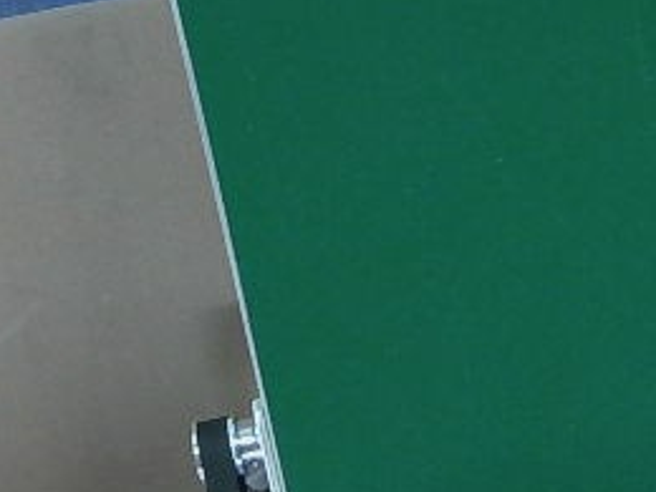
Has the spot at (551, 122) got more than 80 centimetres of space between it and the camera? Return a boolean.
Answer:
False
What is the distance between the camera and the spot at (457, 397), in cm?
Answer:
It's roughly 35.1 centimetres from the lens.
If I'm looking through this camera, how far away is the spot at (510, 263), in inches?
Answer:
The camera is 13.5 inches from the spot at (510, 263).
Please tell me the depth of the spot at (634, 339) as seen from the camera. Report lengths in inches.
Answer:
That's 13.8 inches.
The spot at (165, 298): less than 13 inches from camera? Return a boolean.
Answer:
False
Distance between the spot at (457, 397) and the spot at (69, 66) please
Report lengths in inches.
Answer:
About 6.8 inches, straight-line.
